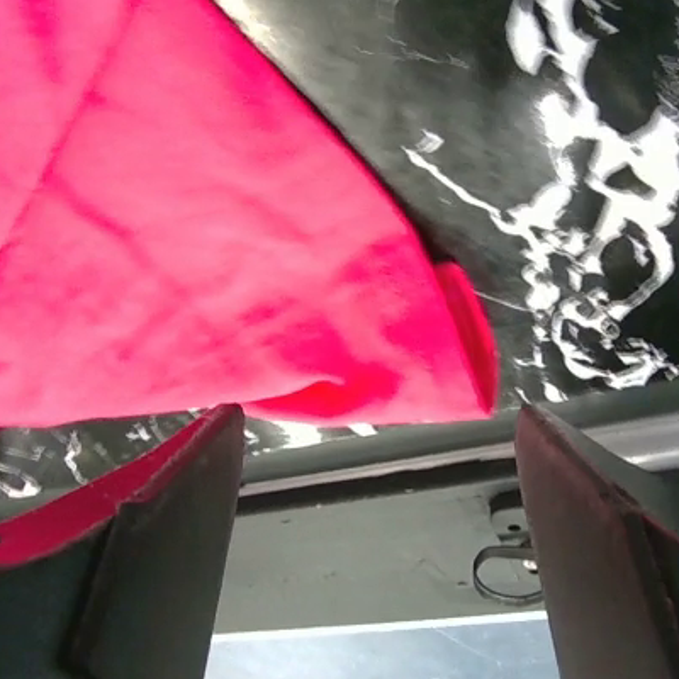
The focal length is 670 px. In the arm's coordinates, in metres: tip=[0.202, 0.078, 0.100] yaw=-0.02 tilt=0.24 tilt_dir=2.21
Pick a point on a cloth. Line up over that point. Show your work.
Cloth: at (101, 216)
Where the gripper would land: (421, 214)
Gap right in the picture: about -0.114 m
Gap up in the picture: about -0.006 m
Picture right, in the arm's axes = (cos(yaw), sin(yaw)) = (cos(-0.02), sin(-0.02)) = (1.000, -0.020)
Picture up, in the arm's axes = (-sin(yaw), cos(yaw)) = (0.020, 1.000)
Move = gap right * picture right + gap up * picture up = -0.114 * (1.000, -0.020) + (-0.006) * (0.020, 1.000) = (-0.114, -0.004) m
Target = tip + move = (0.202, 0.078) + (-0.114, -0.004) = (0.088, 0.074) m
Length of the move = sqrt((-0.114)^2 + (-0.004)^2) = 0.114 m
Lined up before the move (within 0.02 m)? 0.114 >= 0.02, so no
